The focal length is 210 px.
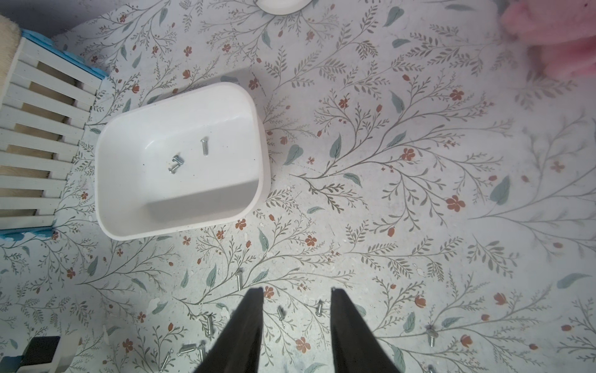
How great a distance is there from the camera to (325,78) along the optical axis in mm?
302

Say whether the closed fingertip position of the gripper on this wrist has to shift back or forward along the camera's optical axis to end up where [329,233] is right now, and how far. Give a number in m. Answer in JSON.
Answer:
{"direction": "forward", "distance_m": 0.183}

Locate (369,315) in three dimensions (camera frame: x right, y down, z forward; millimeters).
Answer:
(92, 153, 257)

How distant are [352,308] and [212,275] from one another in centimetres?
28.2

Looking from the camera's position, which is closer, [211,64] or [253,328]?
[253,328]

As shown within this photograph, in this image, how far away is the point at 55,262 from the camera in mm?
376

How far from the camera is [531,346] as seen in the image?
0.221 meters

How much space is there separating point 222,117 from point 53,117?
30.3 centimetres

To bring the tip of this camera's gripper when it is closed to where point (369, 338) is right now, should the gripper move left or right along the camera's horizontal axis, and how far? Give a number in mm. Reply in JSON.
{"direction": "right", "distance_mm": 23}

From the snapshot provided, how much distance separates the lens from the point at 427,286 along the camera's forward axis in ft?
0.810

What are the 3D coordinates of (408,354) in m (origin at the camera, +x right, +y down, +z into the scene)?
(0.132, 0.187, 0.244)

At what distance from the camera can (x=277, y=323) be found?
11.03 inches

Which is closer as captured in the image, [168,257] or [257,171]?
[257,171]

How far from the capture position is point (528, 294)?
22.6 cm

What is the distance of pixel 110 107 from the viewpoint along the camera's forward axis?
0.386m

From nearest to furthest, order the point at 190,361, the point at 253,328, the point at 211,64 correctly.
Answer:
1. the point at 253,328
2. the point at 190,361
3. the point at 211,64

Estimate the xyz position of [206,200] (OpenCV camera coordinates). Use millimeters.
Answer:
(-136, 25, 320)

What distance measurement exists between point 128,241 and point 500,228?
0.525 m

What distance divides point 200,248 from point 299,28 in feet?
1.138

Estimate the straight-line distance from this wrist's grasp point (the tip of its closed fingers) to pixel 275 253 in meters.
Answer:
0.202

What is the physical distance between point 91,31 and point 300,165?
50.6cm

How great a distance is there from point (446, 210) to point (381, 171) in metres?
0.086

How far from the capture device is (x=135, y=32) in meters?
0.392

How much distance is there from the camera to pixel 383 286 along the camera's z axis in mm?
257

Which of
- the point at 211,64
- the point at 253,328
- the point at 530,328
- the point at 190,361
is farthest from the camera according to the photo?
the point at 211,64

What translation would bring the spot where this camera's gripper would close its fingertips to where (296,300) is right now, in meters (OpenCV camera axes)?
(0.001, 0.096, 0.183)

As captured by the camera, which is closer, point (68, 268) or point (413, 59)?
point (413, 59)
